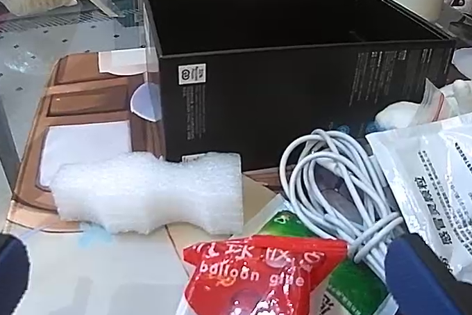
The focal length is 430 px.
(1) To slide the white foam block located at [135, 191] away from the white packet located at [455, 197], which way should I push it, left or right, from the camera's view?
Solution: left
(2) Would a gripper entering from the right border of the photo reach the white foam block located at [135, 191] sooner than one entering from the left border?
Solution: no
